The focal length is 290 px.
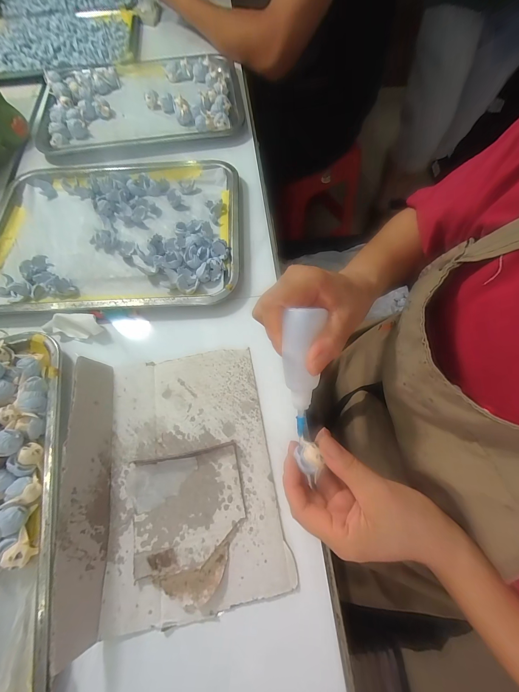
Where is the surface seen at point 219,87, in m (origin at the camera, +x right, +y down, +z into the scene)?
(-0.073, -0.473, 0.526)

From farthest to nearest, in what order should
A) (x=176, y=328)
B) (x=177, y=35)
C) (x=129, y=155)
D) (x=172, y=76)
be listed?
1. (x=177, y=35)
2. (x=172, y=76)
3. (x=129, y=155)
4. (x=176, y=328)

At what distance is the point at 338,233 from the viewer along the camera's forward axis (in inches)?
51.59

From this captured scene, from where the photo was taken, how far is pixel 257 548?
254mm

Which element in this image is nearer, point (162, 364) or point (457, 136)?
point (162, 364)

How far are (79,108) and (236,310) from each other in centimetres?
50.5

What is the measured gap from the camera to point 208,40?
0.63 meters

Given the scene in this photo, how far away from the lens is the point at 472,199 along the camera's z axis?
23.6 cm

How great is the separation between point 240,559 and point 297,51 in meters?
0.91

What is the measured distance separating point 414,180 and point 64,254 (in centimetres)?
130.1

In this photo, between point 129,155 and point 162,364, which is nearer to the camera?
point 162,364

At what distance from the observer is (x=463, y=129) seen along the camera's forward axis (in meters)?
1.05

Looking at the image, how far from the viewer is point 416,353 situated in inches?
8.27

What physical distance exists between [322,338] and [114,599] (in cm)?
27.6

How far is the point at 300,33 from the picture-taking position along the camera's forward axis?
0.58 metres

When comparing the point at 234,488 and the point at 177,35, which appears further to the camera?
the point at 177,35

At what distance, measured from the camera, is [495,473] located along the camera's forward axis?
186mm

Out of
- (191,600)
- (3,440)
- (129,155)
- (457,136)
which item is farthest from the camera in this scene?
(457,136)

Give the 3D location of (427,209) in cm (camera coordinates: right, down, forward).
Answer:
(17.7, -14.4, 30.2)

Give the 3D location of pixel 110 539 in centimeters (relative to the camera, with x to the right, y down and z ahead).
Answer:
(-13.5, 17.5, 25.9)

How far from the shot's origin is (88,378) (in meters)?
0.29

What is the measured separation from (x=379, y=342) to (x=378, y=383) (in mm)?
73

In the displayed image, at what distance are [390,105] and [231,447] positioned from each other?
116.4 centimetres
